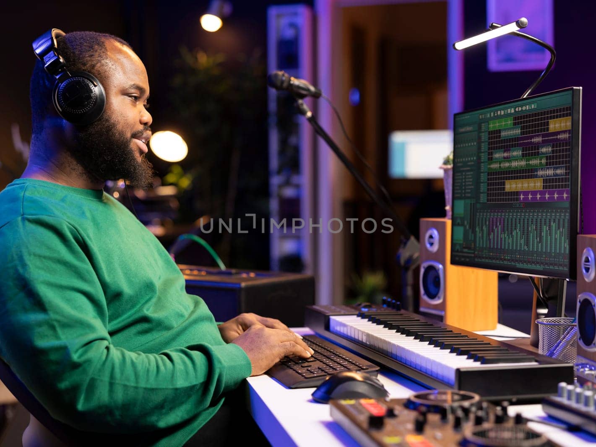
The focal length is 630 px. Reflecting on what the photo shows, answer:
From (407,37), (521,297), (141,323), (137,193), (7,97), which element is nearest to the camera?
(141,323)

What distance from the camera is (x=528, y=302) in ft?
5.09

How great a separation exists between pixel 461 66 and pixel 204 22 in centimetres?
187

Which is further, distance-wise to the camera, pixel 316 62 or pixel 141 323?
pixel 316 62

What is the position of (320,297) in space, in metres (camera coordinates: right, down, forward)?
(0.18, 0.58, 5.00)

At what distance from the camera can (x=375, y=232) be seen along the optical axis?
5683 millimetres

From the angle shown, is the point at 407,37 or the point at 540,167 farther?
the point at 407,37

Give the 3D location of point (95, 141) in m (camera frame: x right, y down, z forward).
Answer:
(-0.40, -0.16, 1.24)

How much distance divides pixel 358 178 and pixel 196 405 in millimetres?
910

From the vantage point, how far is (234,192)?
5193mm

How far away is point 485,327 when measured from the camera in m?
1.62

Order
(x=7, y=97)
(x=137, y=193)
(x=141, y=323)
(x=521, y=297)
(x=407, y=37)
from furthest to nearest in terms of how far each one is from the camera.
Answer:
(x=407, y=37), (x=7, y=97), (x=137, y=193), (x=521, y=297), (x=141, y=323)

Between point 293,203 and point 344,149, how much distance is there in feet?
2.16

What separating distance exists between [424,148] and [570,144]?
5066 mm

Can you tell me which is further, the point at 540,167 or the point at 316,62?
the point at 316,62

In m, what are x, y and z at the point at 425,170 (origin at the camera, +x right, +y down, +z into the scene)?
(1.24, -0.52, 6.15)

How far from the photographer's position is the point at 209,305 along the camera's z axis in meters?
1.95

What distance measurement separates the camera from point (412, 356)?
108 cm

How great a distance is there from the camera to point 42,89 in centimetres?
124

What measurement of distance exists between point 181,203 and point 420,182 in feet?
8.72

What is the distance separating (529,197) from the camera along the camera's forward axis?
128 cm

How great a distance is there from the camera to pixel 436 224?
5.50 ft

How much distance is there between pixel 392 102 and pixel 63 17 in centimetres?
358
